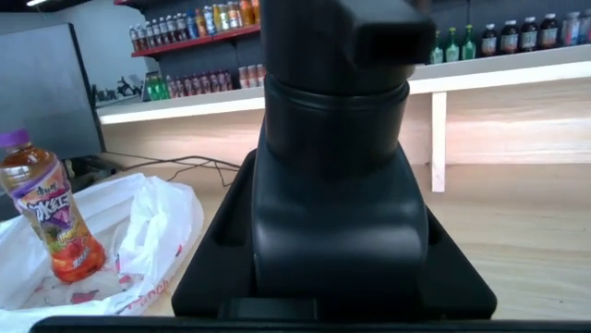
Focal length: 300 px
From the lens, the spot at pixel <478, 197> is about 0.452 m away.
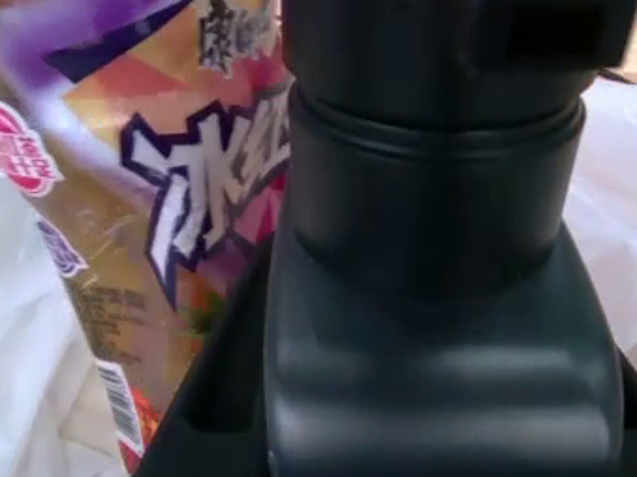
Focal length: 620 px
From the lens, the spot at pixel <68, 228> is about 0.118 m away.
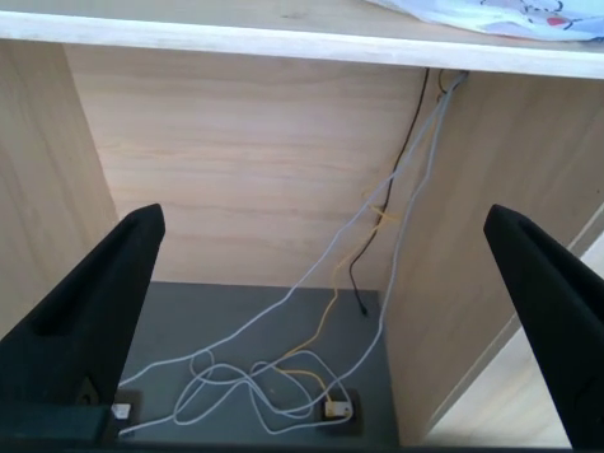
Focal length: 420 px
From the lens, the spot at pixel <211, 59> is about 0.798 m away.
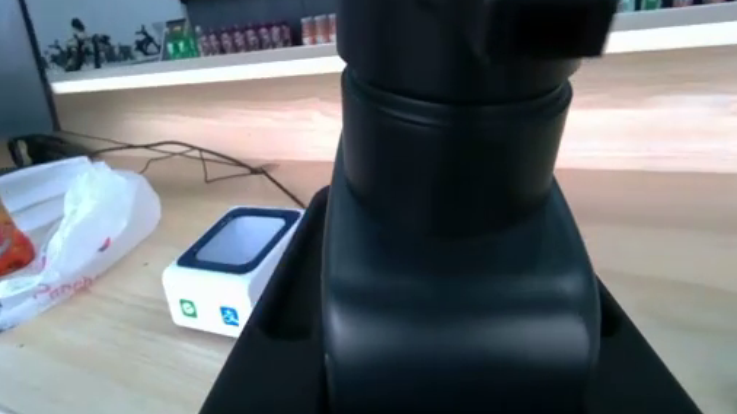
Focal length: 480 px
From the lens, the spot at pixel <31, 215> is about 0.669 m away.
